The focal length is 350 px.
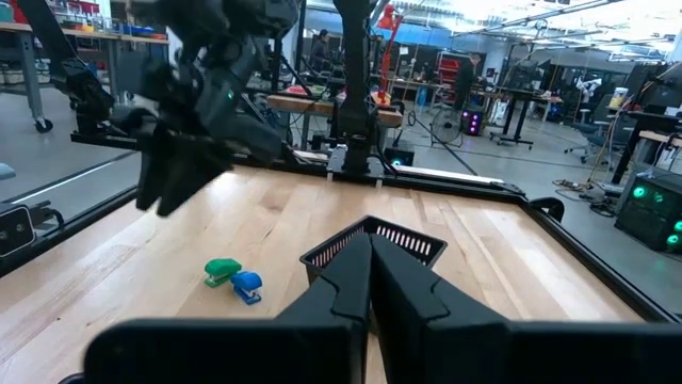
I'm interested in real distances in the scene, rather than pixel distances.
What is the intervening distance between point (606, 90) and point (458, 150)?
2.11 meters

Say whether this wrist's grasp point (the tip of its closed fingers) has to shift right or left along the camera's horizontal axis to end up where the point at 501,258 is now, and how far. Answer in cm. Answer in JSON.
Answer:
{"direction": "right", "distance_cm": 23.2}

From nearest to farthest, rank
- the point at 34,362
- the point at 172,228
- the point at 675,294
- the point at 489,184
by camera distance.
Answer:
the point at 34,362 < the point at 172,228 < the point at 489,184 < the point at 675,294

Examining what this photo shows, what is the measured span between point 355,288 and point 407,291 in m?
0.01

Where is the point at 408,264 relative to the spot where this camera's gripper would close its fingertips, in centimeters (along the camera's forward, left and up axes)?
(-2.7, -0.6, 0.1)

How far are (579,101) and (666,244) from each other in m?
2.62

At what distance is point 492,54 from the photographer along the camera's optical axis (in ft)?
14.64

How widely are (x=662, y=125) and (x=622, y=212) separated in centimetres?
88.1

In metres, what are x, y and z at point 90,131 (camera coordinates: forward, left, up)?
(0.767, 0.558, 0.134)

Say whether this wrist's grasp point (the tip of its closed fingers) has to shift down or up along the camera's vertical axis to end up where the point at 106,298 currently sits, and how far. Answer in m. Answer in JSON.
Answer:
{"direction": "down", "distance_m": 0.085}

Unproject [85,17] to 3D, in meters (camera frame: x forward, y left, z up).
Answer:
(3.361, 2.488, 1.705)

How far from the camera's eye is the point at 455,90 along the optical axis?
441.2 cm

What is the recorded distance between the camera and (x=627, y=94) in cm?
330.2

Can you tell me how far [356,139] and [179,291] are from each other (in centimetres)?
48.4

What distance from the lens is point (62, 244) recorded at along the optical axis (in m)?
0.41

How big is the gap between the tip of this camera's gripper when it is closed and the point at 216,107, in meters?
0.27

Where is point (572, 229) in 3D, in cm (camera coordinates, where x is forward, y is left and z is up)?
(267.8, -182.3, -30.0)

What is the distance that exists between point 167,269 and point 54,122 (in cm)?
416.5

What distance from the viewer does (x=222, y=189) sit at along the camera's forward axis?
624 millimetres

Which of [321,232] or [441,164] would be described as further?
[441,164]

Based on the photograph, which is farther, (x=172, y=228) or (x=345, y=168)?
(x=345, y=168)

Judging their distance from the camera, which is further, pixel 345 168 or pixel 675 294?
pixel 675 294

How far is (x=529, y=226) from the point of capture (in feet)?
2.12

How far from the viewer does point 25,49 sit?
299.3 centimetres

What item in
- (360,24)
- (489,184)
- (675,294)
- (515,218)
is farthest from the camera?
(675,294)

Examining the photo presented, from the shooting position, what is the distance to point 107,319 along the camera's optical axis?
30.9 centimetres

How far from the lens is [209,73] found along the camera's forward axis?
0.33 m
